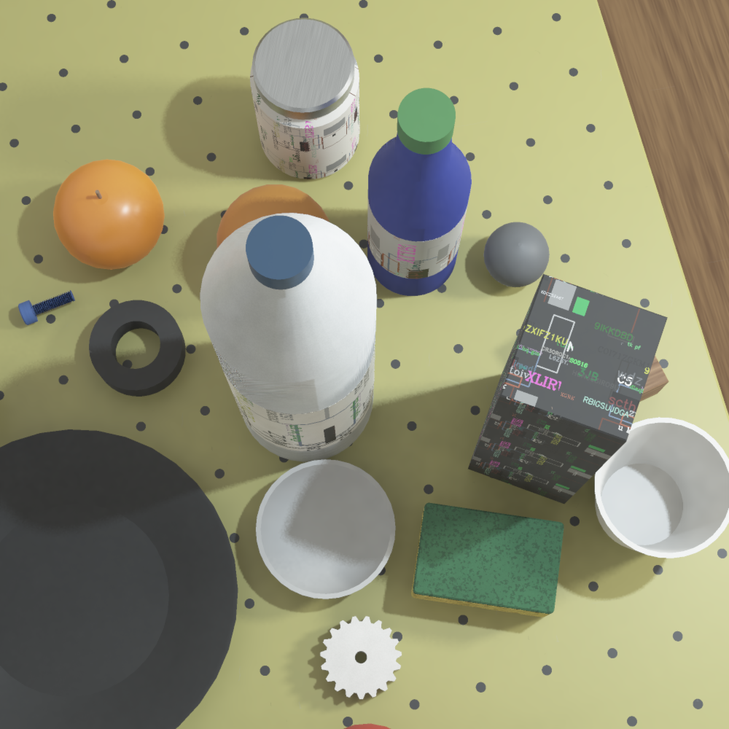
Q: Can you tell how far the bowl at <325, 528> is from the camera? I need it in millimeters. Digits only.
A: 913
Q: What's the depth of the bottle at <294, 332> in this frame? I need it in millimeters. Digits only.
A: 674
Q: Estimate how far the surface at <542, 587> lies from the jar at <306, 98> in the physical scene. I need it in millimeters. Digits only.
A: 330
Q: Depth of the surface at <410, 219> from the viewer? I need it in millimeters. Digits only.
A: 813
